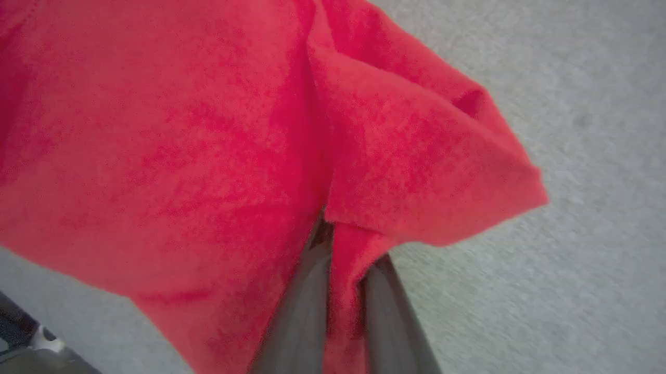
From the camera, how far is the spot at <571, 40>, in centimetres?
12.5 cm
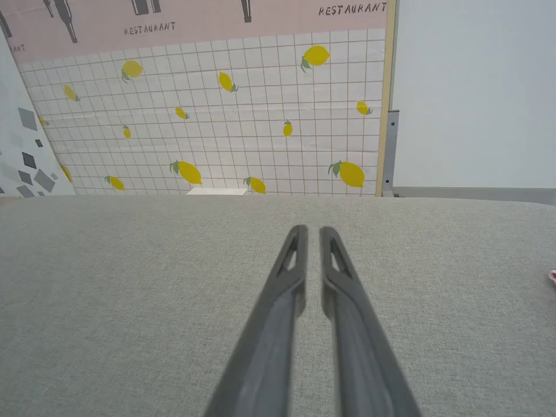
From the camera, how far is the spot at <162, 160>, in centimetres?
110.4 cm
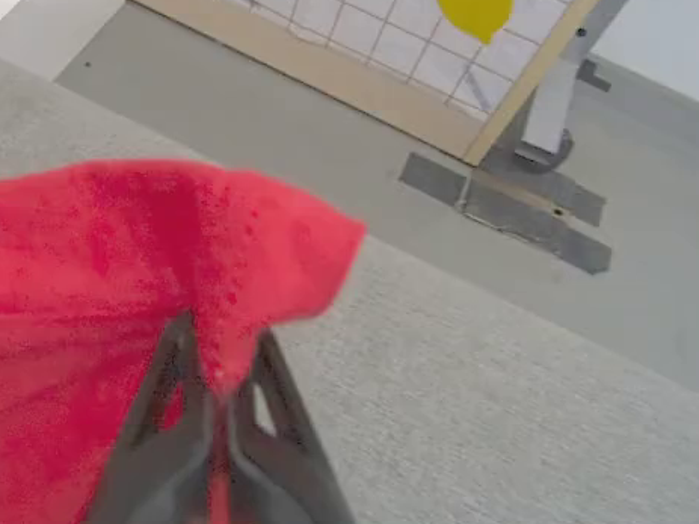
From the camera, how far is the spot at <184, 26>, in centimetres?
93.1 cm
